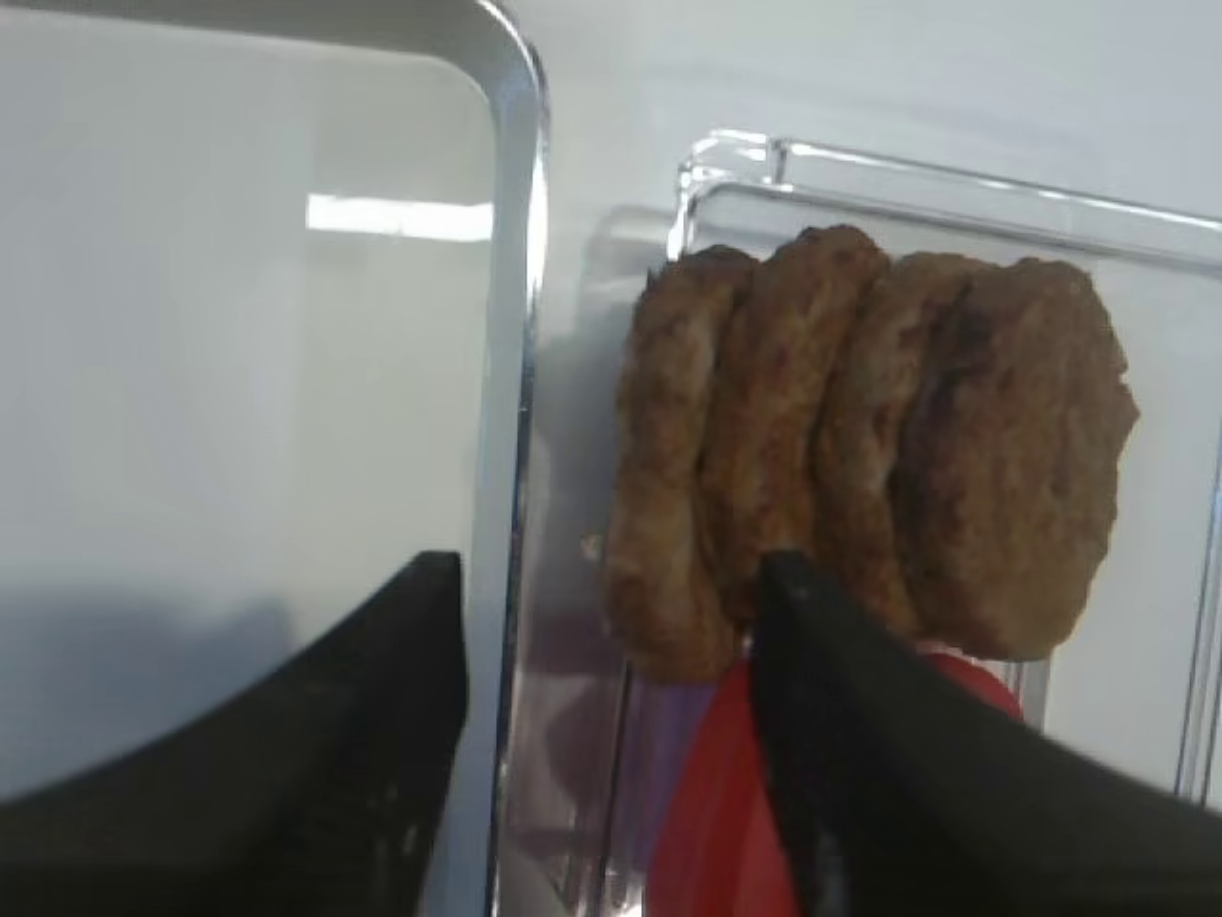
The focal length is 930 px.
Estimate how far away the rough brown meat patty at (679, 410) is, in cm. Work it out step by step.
Physical size ~ 7.7 cm
Edge pixels: (667, 679), (686, 256)
Size in pixels = sqrt((686 - 667)**2 + (679 - 256)**2) = 423 px
Depth = focal length * physical size / size in pixels = 930 * 7.7 / 423 = 16.9 cm
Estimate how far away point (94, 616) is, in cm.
21.2
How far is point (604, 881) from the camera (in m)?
0.236
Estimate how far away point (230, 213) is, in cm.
21.7
